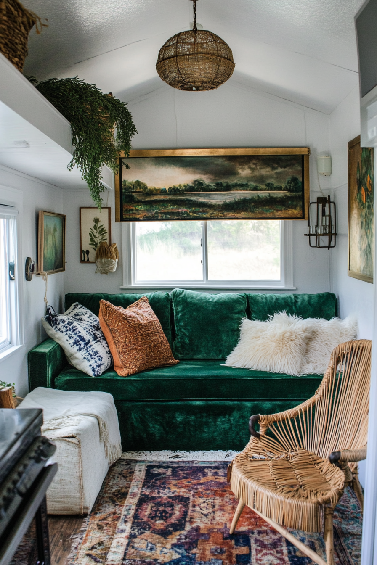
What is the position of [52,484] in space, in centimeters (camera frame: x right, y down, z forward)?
(-69, 103, 226)

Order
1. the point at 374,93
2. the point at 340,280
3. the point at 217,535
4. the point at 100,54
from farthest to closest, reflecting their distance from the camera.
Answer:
the point at 340,280
the point at 100,54
the point at 217,535
the point at 374,93

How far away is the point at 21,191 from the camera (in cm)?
303

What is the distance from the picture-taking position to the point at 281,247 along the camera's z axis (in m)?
3.99

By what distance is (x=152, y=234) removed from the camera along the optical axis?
4086 millimetres

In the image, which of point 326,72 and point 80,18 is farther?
point 326,72

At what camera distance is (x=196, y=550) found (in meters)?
2.07

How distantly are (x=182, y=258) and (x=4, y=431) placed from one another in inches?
122

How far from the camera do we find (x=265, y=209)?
12.7 ft

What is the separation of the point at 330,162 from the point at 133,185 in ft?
5.58

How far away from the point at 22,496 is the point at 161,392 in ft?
6.75

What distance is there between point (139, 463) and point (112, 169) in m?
1.93

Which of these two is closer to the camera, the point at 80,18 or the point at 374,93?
the point at 374,93

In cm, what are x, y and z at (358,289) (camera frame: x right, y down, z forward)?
(121, 5, 316)

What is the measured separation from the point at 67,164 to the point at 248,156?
1.71 metres

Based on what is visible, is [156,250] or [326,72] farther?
[156,250]

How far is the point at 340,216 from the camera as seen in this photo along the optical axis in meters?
3.63

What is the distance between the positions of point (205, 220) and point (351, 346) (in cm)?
195

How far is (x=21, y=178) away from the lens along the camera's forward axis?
304 centimetres

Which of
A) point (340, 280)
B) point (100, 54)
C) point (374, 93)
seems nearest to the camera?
point (374, 93)

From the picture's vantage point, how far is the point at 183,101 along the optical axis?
12.8 ft

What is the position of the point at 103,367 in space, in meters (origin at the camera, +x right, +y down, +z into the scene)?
(-0.61, 0.60, 3.16)

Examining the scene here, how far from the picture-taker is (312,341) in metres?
3.19
